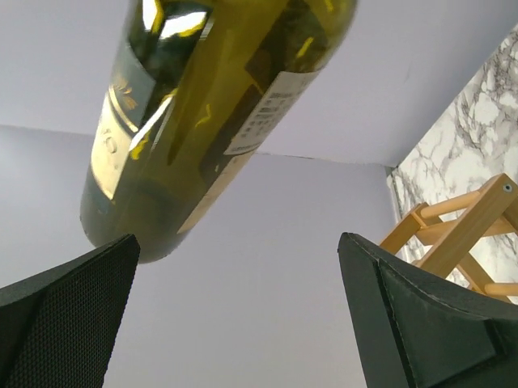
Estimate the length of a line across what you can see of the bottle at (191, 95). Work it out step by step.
True size ≈ 6.3 cm
Edges: (124, 41), (256, 147)
Apparent size = √((256 − 124)² + (147 − 41)²) = 169 px
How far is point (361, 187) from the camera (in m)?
0.806
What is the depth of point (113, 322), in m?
0.122
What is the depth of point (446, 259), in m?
0.257
